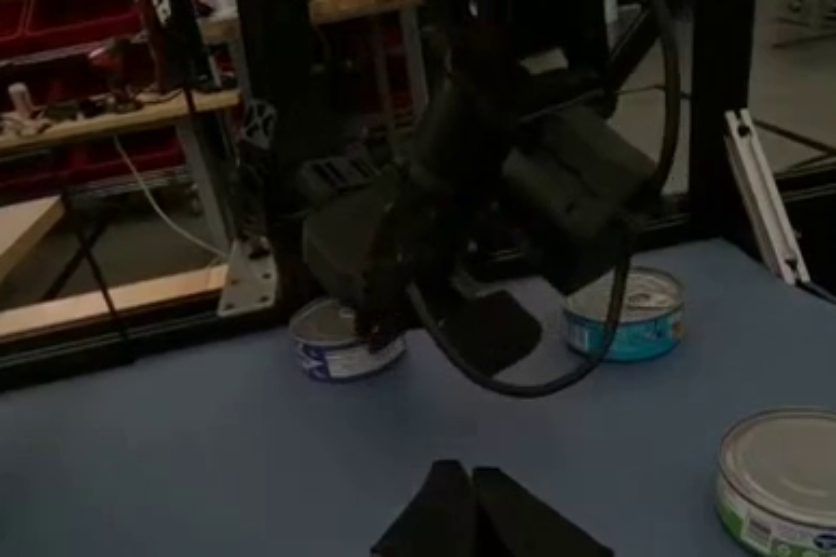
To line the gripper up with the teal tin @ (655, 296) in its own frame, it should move 6.0 inches right and 2.1 inches down.
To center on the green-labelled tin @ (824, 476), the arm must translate right.
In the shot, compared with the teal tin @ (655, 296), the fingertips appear lower.
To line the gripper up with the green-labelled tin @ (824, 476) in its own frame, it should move 6.8 inches right and 3.6 inches down.
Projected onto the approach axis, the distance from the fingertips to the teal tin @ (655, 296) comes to 14.7 inches.
